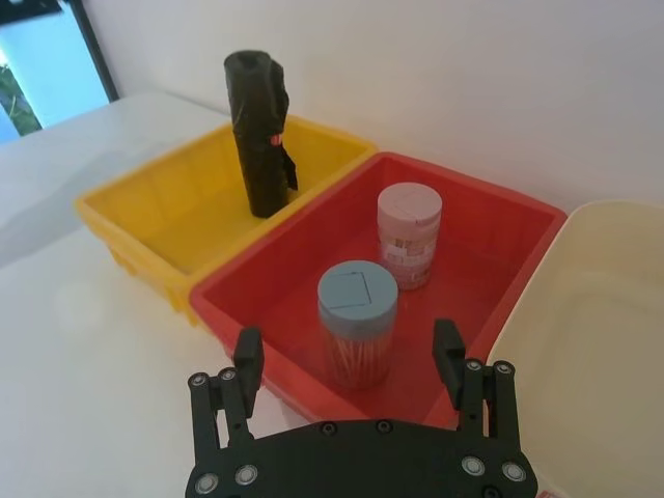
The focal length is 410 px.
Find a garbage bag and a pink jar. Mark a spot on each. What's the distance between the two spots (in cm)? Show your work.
Garbage bag: pixel (254, 77), depth ≈ 33.0 cm
Pink jar: pixel (409, 206), depth ≈ 30.6 cm
Offset in the image plane ≈ 16.2 cm
Depth offset = 33.0 − 30.6 = 2.4 cm
Distance = √(offset in the image plane² + depth offset²) = √(16.2² + 2.4²) = 16.4 cm
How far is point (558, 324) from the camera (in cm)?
31.9
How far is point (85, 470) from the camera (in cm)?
26.1
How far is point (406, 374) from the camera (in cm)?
29.7
